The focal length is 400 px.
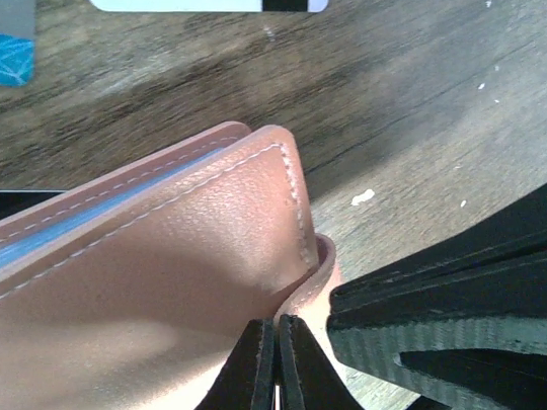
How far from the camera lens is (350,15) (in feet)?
0.328

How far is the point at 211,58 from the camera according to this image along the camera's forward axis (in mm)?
86

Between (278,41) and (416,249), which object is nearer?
(278,41)

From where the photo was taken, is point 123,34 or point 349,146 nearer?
point 123,34

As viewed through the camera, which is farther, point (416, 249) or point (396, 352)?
point (416, 249)

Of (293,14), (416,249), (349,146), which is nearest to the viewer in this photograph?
(293,14)

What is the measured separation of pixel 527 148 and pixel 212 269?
157 mm

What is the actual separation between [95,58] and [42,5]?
1.2 centimetres

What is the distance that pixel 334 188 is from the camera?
12.3 cm

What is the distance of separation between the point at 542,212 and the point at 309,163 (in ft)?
0.191

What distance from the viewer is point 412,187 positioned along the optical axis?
0.470 feet

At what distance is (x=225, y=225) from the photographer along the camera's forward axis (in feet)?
0.308

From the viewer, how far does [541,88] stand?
0.162 m

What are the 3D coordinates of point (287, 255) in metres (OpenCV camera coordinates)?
(0.004, 0.014, 0.108)

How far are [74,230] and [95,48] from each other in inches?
1.42

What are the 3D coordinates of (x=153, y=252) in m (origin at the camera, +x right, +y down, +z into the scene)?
(-0.026, 0.010, 0.087)

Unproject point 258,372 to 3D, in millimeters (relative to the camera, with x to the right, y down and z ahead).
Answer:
(-2, 28, 66)

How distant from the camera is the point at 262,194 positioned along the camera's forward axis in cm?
9.7

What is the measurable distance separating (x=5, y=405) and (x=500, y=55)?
176 mm

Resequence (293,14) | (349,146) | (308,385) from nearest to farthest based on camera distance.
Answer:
(308,385), (293,14), (349,146)

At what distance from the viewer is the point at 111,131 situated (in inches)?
3.21

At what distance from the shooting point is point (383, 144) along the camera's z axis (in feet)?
0.412

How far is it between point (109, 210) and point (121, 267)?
0.013 meters
